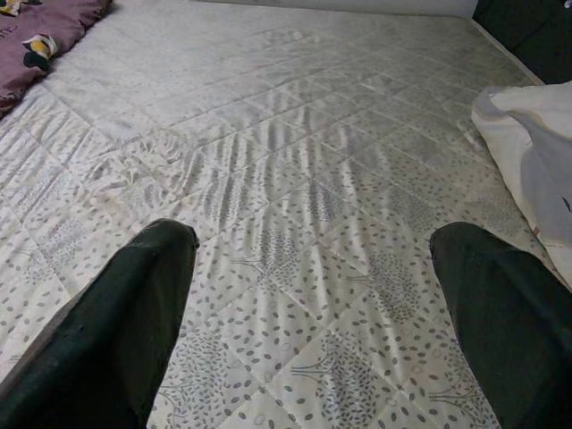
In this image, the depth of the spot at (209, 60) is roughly 0.92m.
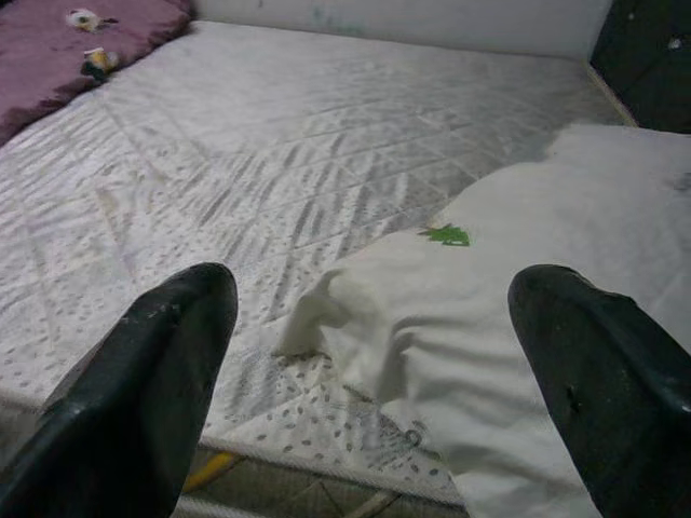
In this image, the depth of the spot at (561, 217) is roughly 0.41m.
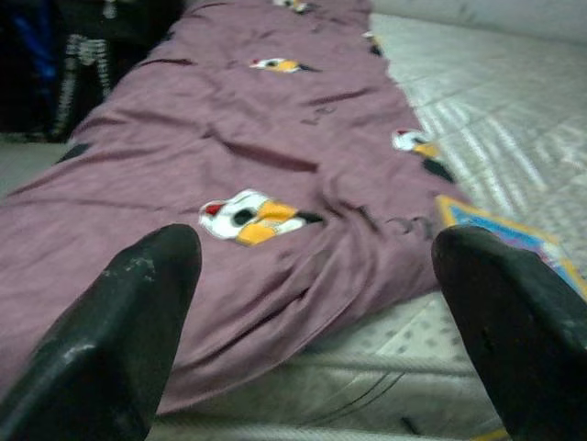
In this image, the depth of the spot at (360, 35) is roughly 0.88m.
